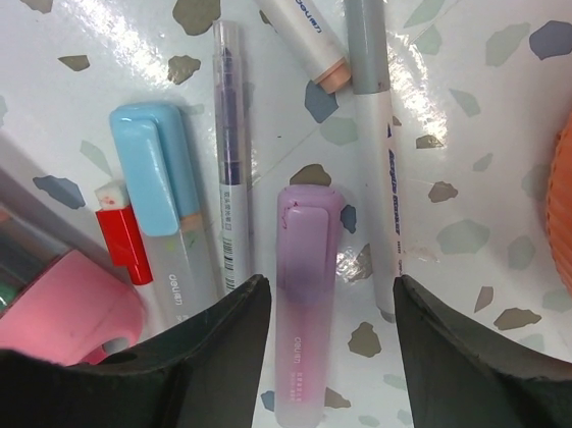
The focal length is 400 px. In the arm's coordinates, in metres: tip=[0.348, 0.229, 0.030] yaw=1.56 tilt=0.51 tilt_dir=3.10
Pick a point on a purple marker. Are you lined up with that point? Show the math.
Purple marker: at (303, 320)
Where the gripper would land: (330, 276)
Gap right in the picture ≈ -0.012 m
Gap up in the picture ≈ -0.020 m
Picture right, in the arm's axes = (cos(yaw), sin(yaw)) = (cos(1.56), sin(1.56)) = (0.011, 1.000)
Picture up, in the arm's axes = (-sin(yaw), cos(yaw)) = (-1.000, 0.011)
Move = gap right × picture right + gap up × picture up = -0.012 × (0.011, 1.000) + (-0.020) × (-1.000, 0.011) = (0.020, -0.012) m
New position = tip + move = (0.348, 0.229) + (0.020, -0.012) = (0.368, 0.217) m
Length of the move = √(0.020² + (-0.012)²) = 0.023 m
Lined up (within 0.02 m)? 0.023 ≥ 0.02, so no
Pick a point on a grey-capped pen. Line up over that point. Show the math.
Grey-capped pen: at (372, 156)
Where the gripper would land: (330, 276)
Gap right in the picture ≈ 0.015 m
Gap up in the picture ≈ 0.045 m
Picture right, in the arm's axes = (cos(yaw), sin(yaw)) = (cos(1.56), sin(1.56)) = (0.011, 1.000)
Picture up, in the arm's axes = (-sin(yaw), cos(yaw)) = (-1.000, 0.011)
Move = gap right × picture right + gap up × picture up = 0.015 × (0.011, 1.000) + 0.045 × (-1.000, 0.011) = (-0.045, 0.015) m
New position = tip + move = (0.348, 0.229) + (-0.045, 0.015) = (0.303, 0.244) m
Length of the move = √((-0.045)² + 0.015²) = 0.047 m
Lined up already (within 0.02 m)? 0.047 ≥ 0.02, so no
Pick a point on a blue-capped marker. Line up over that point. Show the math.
Blue-capped marker: at (158, 186)
Where the gripper would land: (330, 276)
Gap right in the picture ≈ -0.059 m
Gap up in the picture ≈ 0.036 m
Picture right, in the arm's axes = (cos(yaw), sin(yaw)) = (cos(1.56), sin(1.56)) = (0.011, 1.000)
Picture up, in the arm's axes = (-sin(yaw), cos(yaw)) = (-1.000, 0.011)
Move = gap right × picture right + gap up × picture up = -0.059 × (0.011, 1.000) + 0.036 × (-1.000, 0.011) = (-0.037, -0.059) m
New position = tip + move = (0.348, 0.229) + (-0.037, -0.059) = (0.311, 0.170) m
Length of the move = √((-0.037)² + (-0.059)²) = 0.070 m
Lined up already (within 0.02 m)? 0.070 ≥ 0.02, so no
